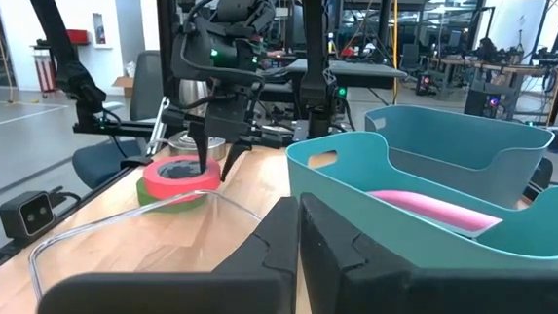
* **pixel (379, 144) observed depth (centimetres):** 46.7
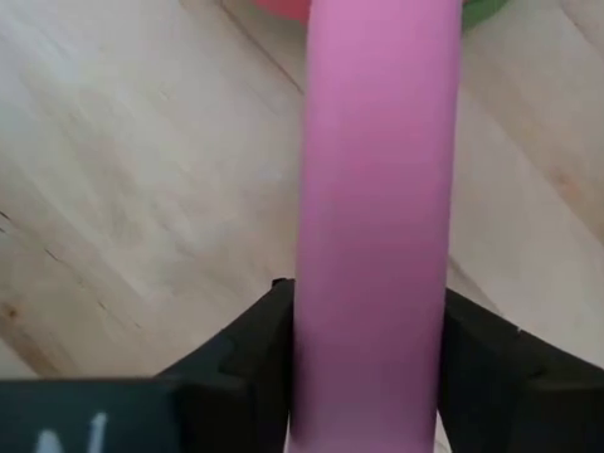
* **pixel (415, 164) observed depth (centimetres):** 7.5
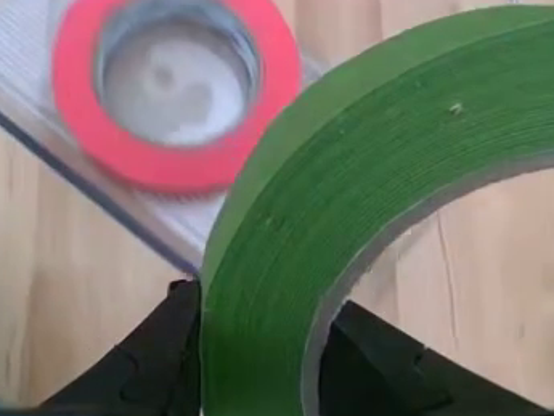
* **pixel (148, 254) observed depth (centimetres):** 25.6
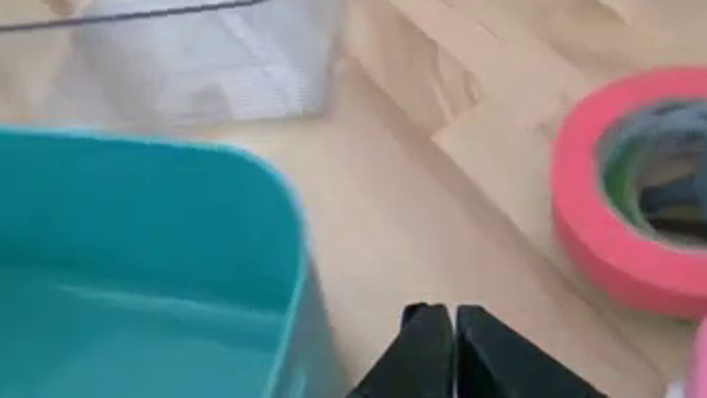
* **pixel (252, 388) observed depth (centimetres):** 32.5
